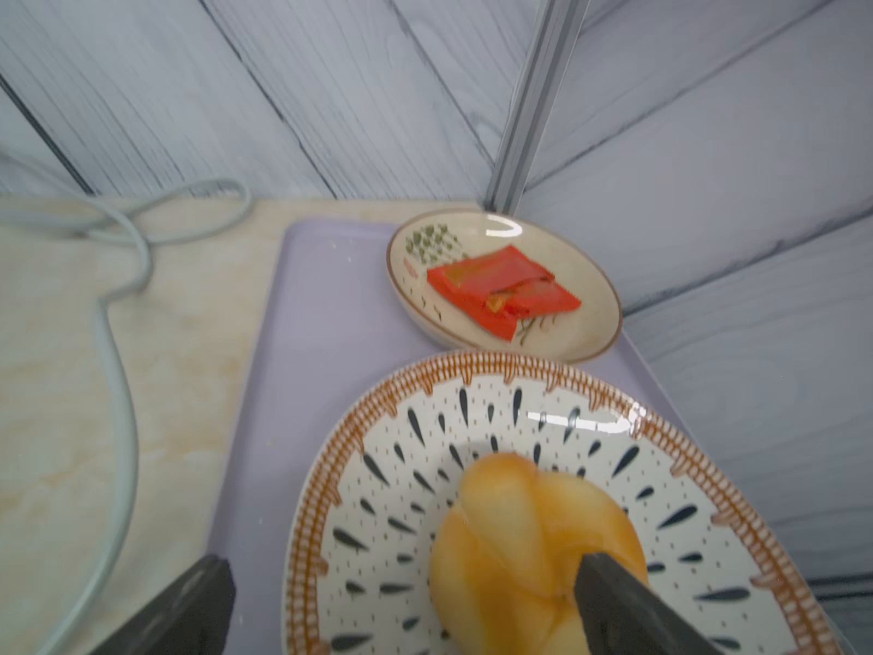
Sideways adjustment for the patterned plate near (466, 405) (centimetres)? 3.2 cm right
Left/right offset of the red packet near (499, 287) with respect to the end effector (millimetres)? 66 mm right
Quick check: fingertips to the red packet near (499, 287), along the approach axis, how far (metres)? 0.190 m
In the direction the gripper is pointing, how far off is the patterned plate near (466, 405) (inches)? 3.9 in
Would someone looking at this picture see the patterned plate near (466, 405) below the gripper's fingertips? no
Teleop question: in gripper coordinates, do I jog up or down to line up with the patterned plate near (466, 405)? down
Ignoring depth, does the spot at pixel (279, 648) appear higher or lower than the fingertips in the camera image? lower
